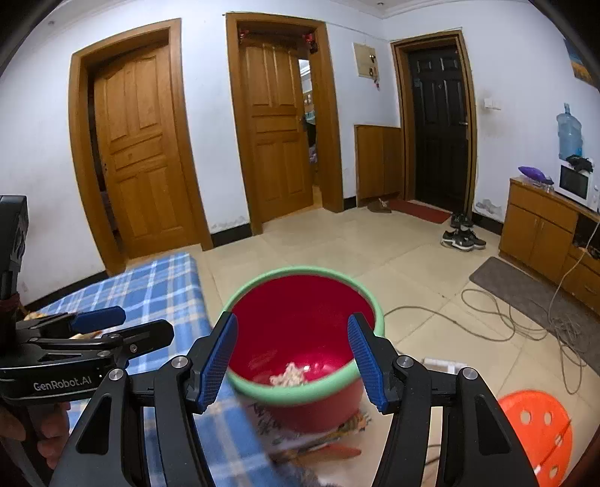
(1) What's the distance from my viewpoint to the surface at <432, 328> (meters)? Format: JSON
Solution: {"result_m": 0.84}
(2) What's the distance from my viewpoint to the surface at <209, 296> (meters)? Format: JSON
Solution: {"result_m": 1.26}
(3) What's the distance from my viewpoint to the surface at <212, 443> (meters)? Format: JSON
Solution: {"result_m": 0.14}
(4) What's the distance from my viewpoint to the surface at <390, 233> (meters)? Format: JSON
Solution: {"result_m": 1.74}
